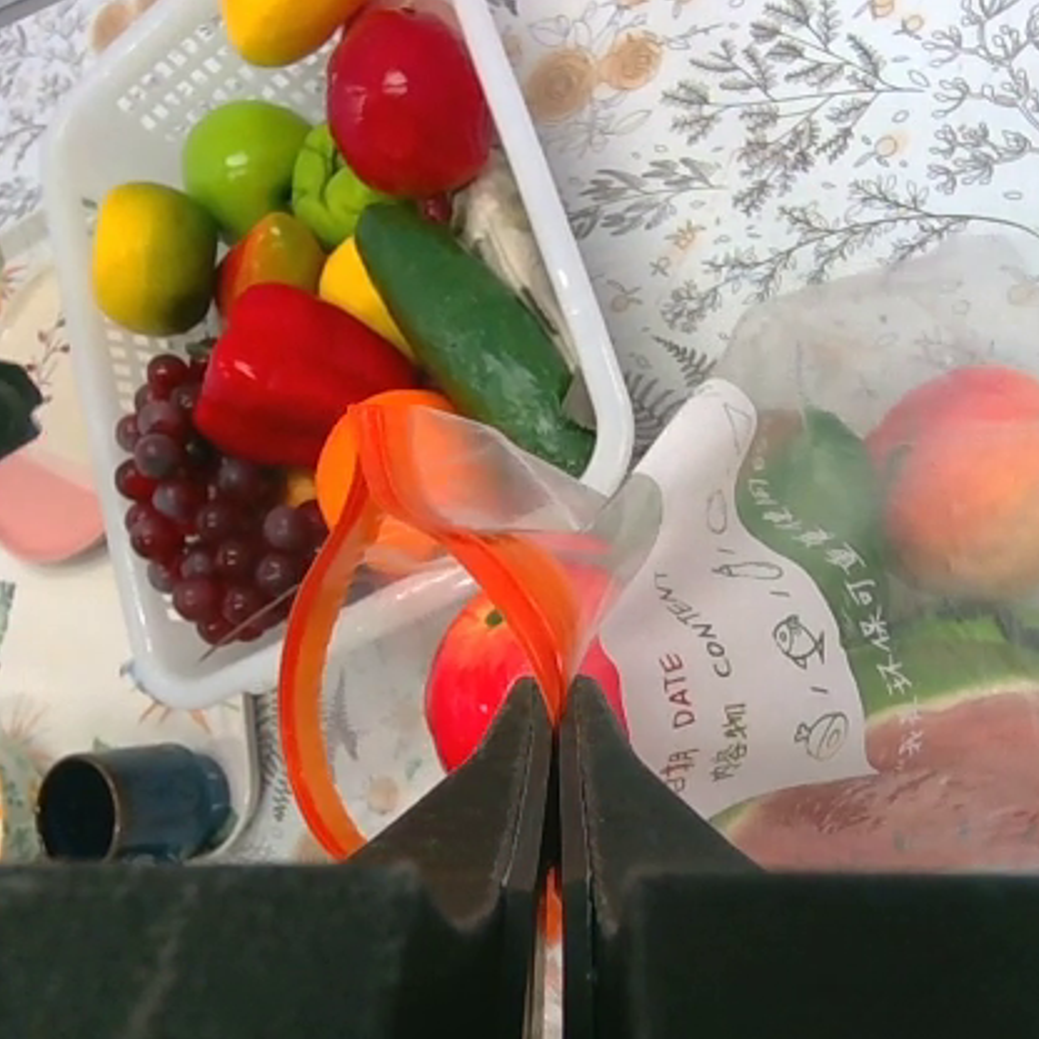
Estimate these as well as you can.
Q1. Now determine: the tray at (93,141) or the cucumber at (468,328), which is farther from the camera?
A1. The tray.

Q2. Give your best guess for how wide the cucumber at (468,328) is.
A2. About 4.6 cm.

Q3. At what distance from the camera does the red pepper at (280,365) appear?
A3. About 41.4 cm.

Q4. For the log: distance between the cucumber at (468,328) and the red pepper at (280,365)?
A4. About 9.0 cm.

